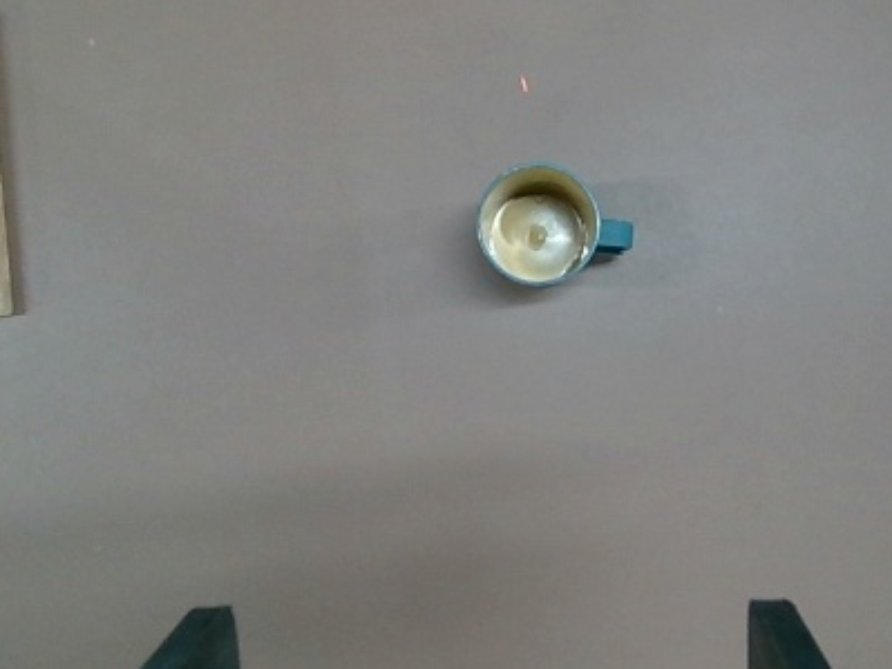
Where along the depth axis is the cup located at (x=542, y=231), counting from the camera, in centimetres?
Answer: 66.5
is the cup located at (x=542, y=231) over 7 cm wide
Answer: Yes
